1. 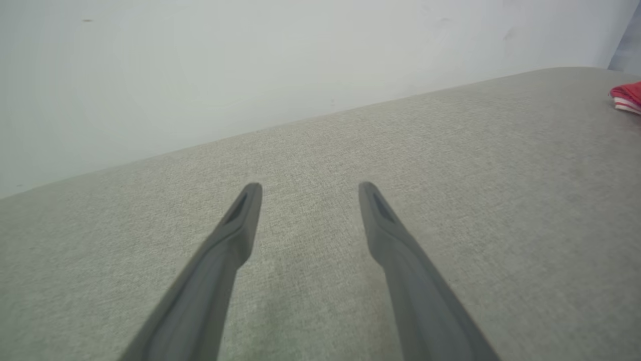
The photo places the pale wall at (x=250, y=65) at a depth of 44.8 cm.
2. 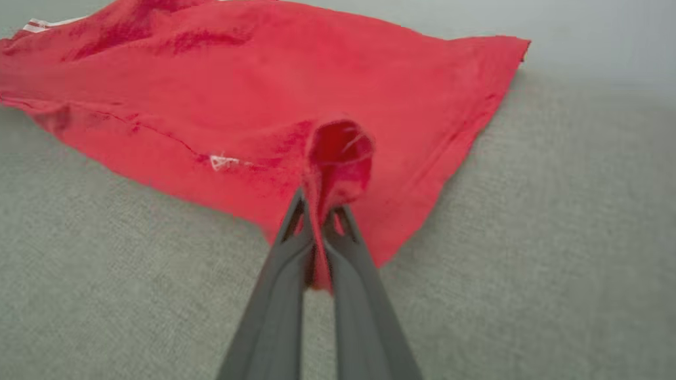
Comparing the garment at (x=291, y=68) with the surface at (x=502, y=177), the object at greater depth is the garment at (x=291, y=68).
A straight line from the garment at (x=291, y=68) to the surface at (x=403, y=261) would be 17.8 cm long.
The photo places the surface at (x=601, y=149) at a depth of 22.4 cm.
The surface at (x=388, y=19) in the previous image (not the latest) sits 47.7 cm from the camera.
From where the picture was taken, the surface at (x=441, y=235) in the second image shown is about 18.8 cm away.
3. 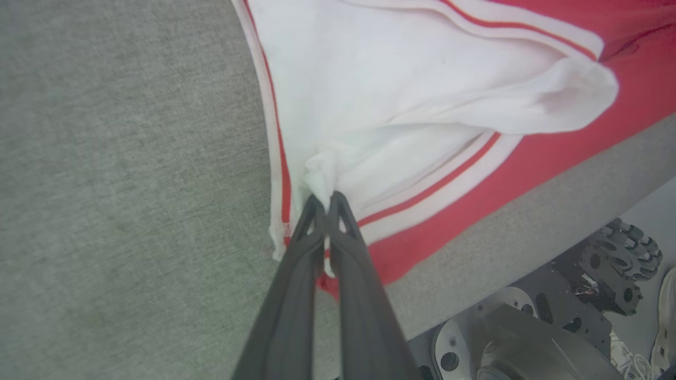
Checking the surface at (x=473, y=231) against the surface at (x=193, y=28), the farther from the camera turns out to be the surface at (x=473, y=231).
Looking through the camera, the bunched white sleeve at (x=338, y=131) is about 11.5 cm away.
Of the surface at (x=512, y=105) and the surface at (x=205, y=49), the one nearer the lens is the surface at (x=205, y=49).
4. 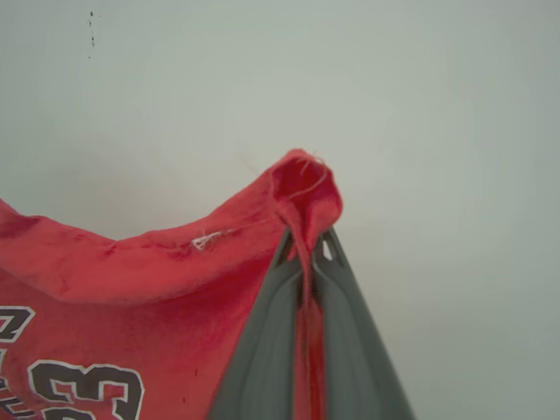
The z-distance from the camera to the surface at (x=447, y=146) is 33.0 cm.
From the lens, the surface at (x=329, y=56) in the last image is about 36.4 cm away.
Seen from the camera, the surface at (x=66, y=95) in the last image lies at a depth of 45.3 cm.
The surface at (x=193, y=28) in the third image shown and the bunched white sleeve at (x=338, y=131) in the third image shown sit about 7.4 cm from each other.
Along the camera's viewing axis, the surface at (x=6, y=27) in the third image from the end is 40.1 cm out.
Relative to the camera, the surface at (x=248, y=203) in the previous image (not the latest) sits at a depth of 10.9 cm.
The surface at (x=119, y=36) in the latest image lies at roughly 42.4 cm from the camera.
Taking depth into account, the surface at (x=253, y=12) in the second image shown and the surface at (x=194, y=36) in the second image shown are 6.1 cm apart.
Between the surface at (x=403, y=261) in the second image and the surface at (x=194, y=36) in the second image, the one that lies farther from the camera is the surface at (x=194, y=36) in the second image.
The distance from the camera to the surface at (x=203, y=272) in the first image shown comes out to 6.8 cm.
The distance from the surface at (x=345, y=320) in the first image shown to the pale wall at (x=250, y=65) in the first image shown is 44.9 cm.
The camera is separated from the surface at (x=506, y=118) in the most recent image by 30.6 cm.
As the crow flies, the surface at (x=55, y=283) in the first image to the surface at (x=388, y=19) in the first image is 59.3 cm.
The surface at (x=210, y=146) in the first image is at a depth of 30.6 cm.
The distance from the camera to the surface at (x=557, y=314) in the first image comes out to 11.1 cm.
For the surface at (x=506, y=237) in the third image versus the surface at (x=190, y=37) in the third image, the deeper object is the surface at (x=506, y=237) in the third image.
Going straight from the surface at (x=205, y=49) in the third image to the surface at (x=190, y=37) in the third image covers 0.7 cm.
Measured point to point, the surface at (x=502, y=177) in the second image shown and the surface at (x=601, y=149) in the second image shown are 7.9 cm apart.
